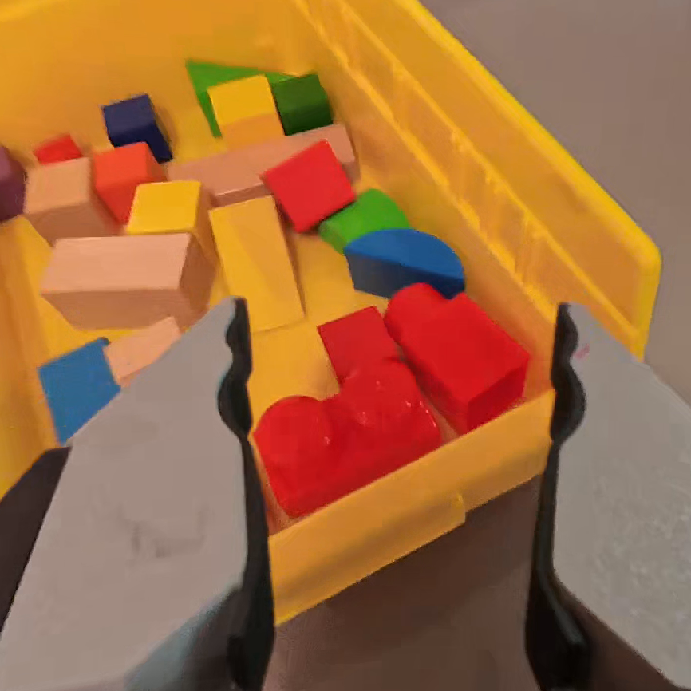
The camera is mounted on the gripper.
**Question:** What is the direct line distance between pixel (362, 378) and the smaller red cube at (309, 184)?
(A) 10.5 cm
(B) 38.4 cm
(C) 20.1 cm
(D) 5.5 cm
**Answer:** (A)

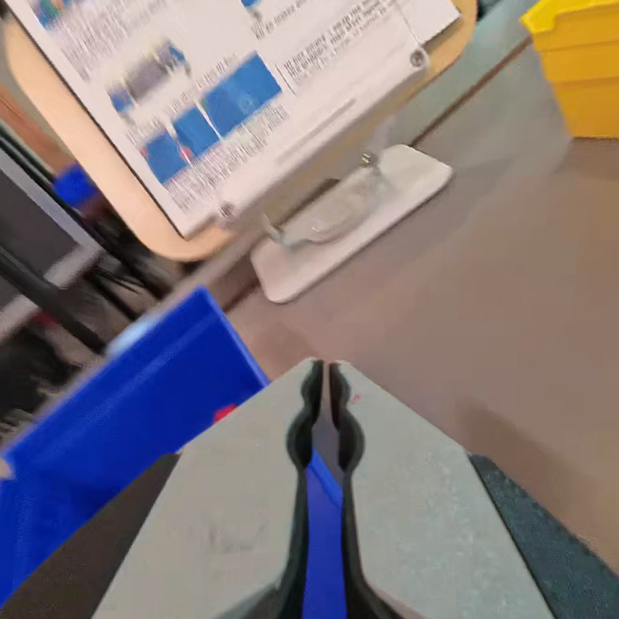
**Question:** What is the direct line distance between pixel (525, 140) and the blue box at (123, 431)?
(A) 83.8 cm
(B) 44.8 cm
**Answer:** (B)

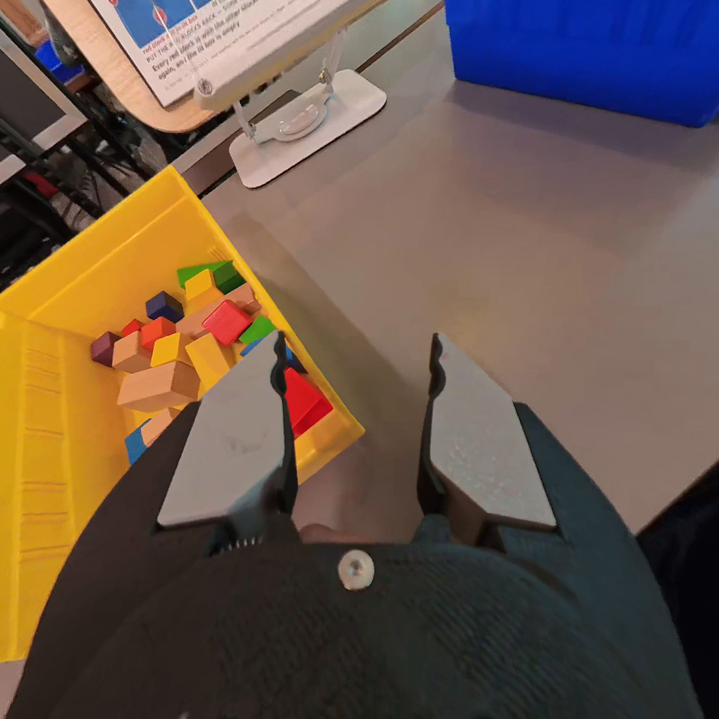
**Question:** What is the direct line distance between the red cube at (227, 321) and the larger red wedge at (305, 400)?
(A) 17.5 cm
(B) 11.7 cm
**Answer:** (B)

